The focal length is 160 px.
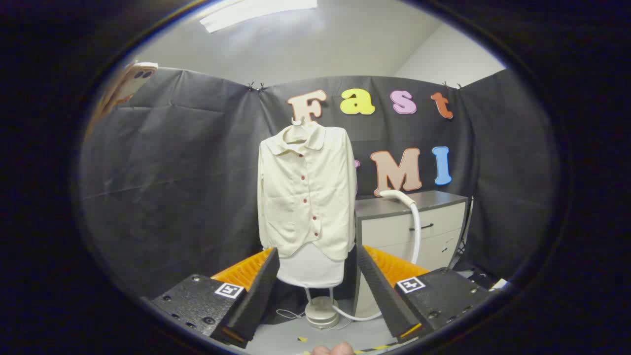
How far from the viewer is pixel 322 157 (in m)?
0.645

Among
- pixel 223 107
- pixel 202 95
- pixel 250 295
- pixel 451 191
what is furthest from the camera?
pixel 451 191

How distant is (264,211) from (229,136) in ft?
1.685

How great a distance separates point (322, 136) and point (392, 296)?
665 millimetres

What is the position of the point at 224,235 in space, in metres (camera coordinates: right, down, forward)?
(-0.462, 0.291, 0.654)

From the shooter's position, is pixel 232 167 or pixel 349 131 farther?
pixel 349 131

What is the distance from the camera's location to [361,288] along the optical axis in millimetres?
623

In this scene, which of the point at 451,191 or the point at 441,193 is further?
the point at 451,191

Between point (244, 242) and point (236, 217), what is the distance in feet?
0.534

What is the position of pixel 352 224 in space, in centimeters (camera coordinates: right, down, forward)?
(13.8, 19.1, 63.2)

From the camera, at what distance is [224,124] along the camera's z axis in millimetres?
727

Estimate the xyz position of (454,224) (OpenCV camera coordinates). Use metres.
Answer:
(0.613, 0.208, 0.516)

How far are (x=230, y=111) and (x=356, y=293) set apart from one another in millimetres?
1362

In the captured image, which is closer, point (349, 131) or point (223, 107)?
point (223, 107)

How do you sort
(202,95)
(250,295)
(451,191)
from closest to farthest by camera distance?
(250,295), (202,95), (451,191)

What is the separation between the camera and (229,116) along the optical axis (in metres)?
0.766

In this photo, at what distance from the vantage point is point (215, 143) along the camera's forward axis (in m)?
0.679

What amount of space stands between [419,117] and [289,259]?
131.4 cm

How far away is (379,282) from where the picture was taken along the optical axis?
0.084 m

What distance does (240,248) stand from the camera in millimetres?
712

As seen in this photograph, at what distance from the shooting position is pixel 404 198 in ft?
2.096

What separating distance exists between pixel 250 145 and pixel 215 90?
47.3cm

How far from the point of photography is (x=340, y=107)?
979 millimetres
